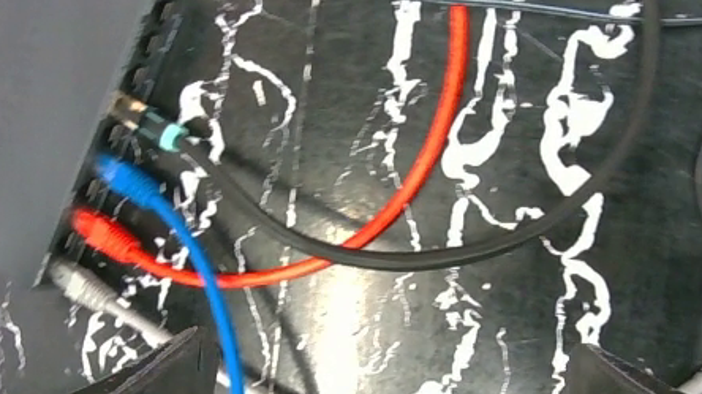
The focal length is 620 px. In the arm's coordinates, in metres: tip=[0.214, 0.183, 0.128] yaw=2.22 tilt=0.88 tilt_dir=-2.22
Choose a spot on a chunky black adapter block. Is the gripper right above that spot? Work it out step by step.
Chunky black adapter block: pixel (62, 26)
Going straight down, the gripper lands at: (476, 316)
Offset right in the image ~ -0.181 m
Offset up in the image ~ 0.131 m
Image right, in the arm's axes = (cos(yaw), sin(yaw)) = (cos(2.22), sin(2.22)) = (-0.605, 0.797)
Image up, in the arm's axes = (-sin(yaw), cos(yaw)) = (-0.797, -0.605)
Move = offset right * image right + offset up * image up = -0.181 * (-0.605, 0.797) + 0.131 * (-0.797, -0.605) = (0.005, -0.224) m
Target = tip + move = (0.214, 0.183) + (0.005, -0.224) = (0.219, -0.041) m
Distance to move = sqrt(0.005**2 + (-0.224)**2) = 0.224 m
Lined up (within 0.02 m)? 0.224 >= 0.02, so no
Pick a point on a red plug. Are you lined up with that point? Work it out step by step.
Red plug: pixel (105, 233)
Going straight down, the gripper lands at: (476, 316)
Offset right in the image ~ -0.170 m
Offset up in the image ~ 0.037 m
Image right, in the arm's axes = (cos(yaw), sin(yaw)) = (cos(2.22), sin(2.22)) = (-0.605, 0.797)
Image up, in the arm's axes = (-sin(yaw), cos(yaw)) = (-0.797, -0.605)
Move = offset right * image right + offset up * image up = -0.170 * (-0.605, 0.797) + 0.037 * (-0.797, -0.605) = (0.073, -0.158) m
Target = tip + move = (0.214, 0.183) + (0.073, -0.158) = (0.287, 0.025) m
Distance to move = sqrt(0.073**2 + (-0.158)**2) = 0.174 m
Lined up (within 0.02 m)? 0.174 >= 0.02, so no
